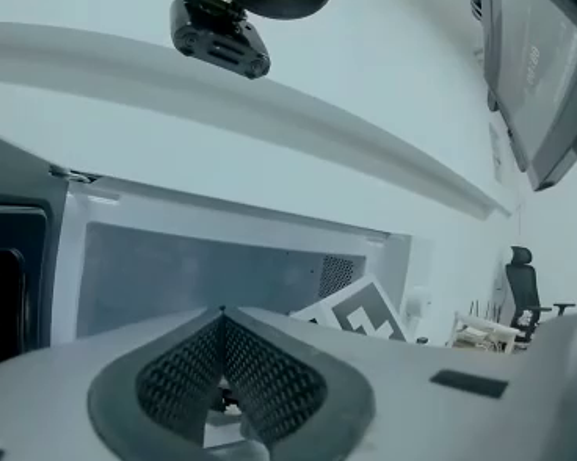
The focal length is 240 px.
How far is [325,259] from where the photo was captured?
319mm

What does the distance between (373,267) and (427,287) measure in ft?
0.281

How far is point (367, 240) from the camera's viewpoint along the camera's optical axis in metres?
0.273

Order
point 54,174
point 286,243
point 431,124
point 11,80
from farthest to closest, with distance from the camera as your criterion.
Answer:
point 431,124 > point 11,80 > point 286,243 > point 54,174

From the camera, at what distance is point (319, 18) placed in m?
0.762

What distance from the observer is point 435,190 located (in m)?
1.376

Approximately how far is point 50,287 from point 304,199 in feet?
2.700

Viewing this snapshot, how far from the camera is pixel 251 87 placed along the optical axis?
0.673m

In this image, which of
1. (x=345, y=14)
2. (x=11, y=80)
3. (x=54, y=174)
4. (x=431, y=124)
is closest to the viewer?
(x=54, y=174)

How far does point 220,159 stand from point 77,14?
0.637 meters

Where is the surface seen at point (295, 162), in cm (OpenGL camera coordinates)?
(3.1, 24.4, -84.5)

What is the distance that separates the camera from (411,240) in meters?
0.278

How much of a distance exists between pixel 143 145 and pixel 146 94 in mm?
168

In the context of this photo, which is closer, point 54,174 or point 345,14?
point 54,174

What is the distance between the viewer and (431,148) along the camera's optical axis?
113.7 centimetres

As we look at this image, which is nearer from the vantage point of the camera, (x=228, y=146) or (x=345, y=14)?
(x=228, y=146)

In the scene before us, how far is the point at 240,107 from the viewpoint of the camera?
2.370 feet

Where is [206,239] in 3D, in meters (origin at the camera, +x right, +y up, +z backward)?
(-0.056, -0.007, -0.158)

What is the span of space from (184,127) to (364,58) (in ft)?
2.704

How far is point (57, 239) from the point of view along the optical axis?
0.285ft

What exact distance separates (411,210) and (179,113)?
3.869 ft

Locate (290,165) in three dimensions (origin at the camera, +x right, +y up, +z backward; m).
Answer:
(0.014, 0.230, -0.835)

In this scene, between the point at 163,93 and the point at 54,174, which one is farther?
the point at 163,93
